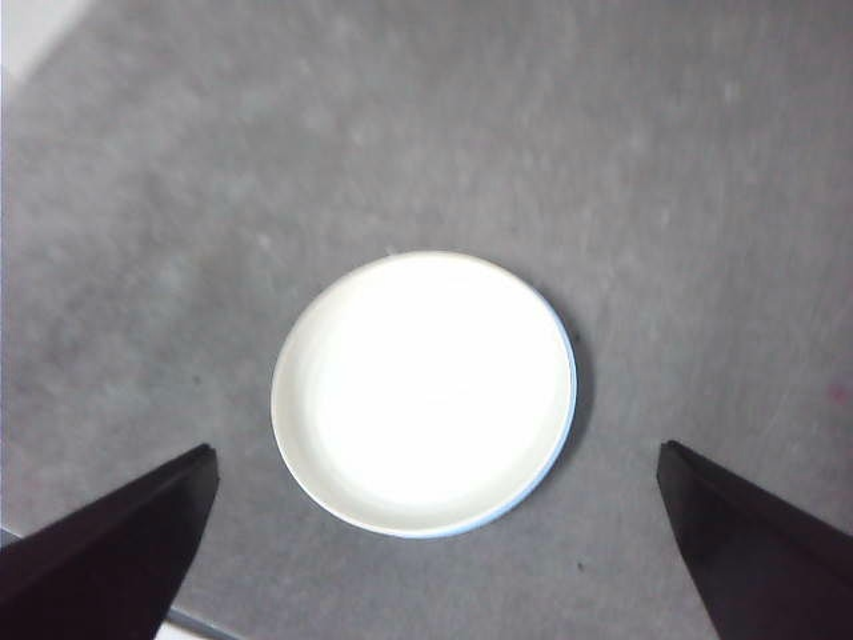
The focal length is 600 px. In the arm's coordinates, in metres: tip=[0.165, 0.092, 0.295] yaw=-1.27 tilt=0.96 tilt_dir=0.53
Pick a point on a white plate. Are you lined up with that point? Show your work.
White plate: pixel (424, 383)
Going straight down, the gripper lands at: (580, 611)
Offset right in the image ≈ -0.090 m
Offset up in the image ≈ 0.146 m
Image right, in the arm's axes = (cos(yaw), sin(yaw)) = (cos(-1.27), sin(-1.27)) = (0.296, -0.955)
Image up, in the arm's axes = (-sin(yaw), cos(yaw)) = (0.955, 0.296)
Move = offset right · image right + offset up · image up = -0.090 · (0.296, -0.955) + 0.146 · (0.955, 0.296) = (0.113, 0.129) m
New position = tip + move = (0.165, 0.092) + (0.113, 0.129) = (0.278, 0.221) m
Length of the move = √(0.113² + 0.129²) = 0.171 m
Lined up (within 0.02 m)? 0.171 ≥ 0.02, so no
